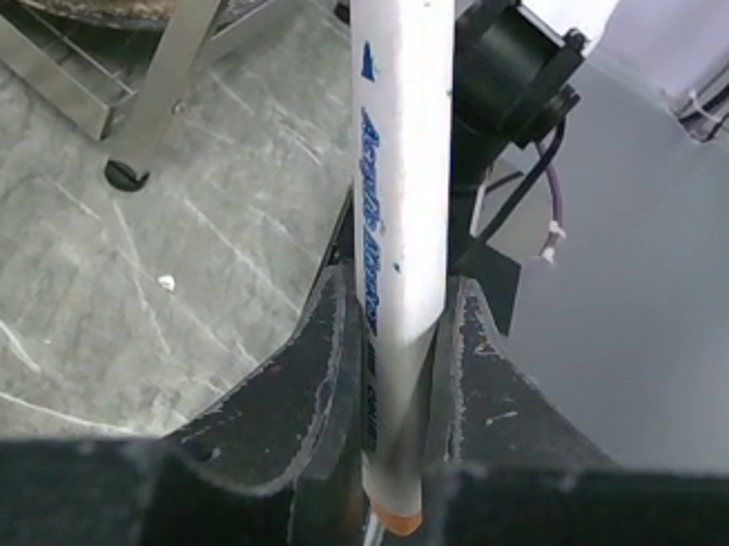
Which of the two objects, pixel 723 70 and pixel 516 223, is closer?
pixel 516 223

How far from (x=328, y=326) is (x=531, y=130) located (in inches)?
17.13

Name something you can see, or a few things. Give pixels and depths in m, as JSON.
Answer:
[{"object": "pen", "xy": [404, 210], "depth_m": 0.104}]

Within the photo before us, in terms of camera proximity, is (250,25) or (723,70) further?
(723,70)

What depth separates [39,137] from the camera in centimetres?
48.6

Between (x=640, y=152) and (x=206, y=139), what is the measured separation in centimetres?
41.3

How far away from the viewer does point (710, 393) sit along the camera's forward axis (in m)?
0.62

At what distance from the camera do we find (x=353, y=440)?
0.08 metres

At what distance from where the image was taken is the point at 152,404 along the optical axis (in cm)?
43.2

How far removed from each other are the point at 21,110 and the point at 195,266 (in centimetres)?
12.9

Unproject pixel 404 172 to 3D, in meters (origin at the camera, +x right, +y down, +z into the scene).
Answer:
(0.005, -0.012, 0.101)

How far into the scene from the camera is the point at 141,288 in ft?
1.52

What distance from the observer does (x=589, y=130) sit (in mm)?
745

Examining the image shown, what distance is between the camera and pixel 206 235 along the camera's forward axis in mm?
500

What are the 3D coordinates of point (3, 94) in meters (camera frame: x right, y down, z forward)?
(-0.197, -0.099, 0.491)

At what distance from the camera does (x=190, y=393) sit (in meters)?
0.44

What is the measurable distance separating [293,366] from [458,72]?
43.9 cm

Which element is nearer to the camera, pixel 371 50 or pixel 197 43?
pixel 371 50
